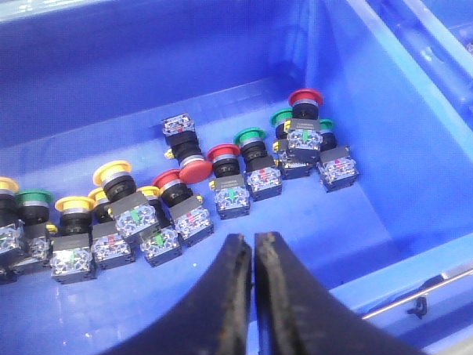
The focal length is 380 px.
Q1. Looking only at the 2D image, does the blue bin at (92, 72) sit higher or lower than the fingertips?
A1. higher

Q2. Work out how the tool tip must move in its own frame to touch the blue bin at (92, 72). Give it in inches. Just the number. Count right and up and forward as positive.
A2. (-6.2, 1.1, 12.5)

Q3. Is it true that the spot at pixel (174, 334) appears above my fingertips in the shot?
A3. no

